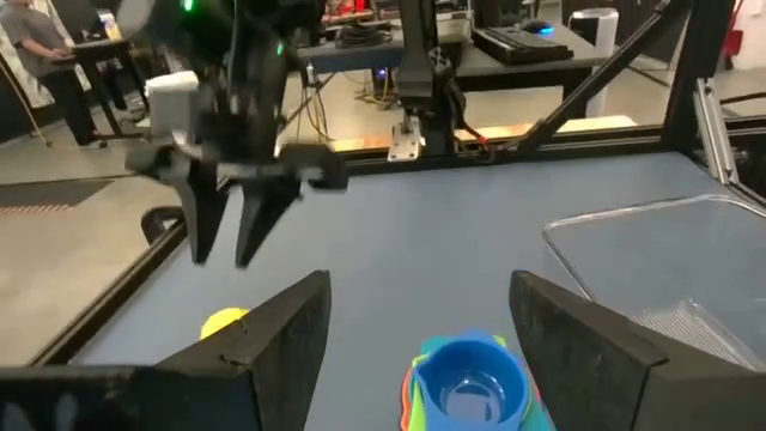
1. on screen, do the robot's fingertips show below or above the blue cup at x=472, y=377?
above
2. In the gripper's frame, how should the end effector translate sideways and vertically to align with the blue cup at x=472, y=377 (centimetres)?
right 4.5 centimetres, down 12.6 centimetres
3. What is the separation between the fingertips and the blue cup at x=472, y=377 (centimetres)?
around 16.8 centimetres
